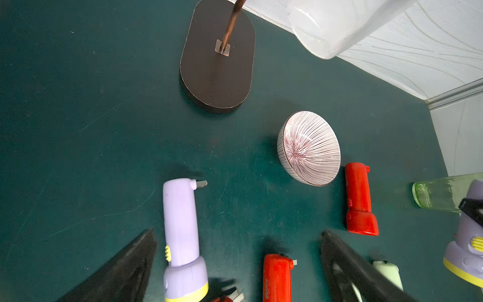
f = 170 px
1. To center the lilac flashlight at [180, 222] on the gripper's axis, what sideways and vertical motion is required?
6.6 centimeters left, 6.9 centimeters down
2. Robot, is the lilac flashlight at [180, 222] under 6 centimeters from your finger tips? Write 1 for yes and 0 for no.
0
